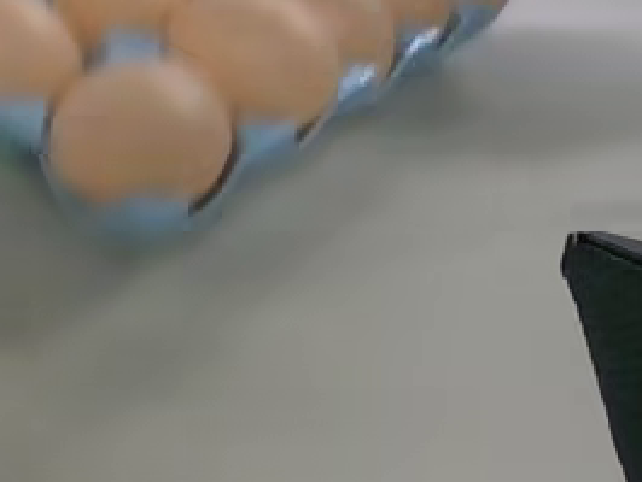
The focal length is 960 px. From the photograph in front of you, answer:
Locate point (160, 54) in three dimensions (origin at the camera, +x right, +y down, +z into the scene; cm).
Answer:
(-4.4, -5.1, 25.4)

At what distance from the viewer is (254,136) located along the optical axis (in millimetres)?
248

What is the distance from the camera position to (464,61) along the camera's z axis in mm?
381

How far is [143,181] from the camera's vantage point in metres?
0.223

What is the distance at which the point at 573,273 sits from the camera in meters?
0.110

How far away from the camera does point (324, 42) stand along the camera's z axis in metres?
0.260

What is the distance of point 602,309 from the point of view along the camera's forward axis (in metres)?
0.102

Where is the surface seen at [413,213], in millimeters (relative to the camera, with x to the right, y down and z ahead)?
(26, -8, 288)

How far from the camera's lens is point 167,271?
0.789ft

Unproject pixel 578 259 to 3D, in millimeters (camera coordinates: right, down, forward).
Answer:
(28, 2, 109)

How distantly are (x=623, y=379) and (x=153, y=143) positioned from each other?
0.147 metres

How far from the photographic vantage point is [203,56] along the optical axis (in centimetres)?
25.1

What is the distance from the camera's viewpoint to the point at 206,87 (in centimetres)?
23.6
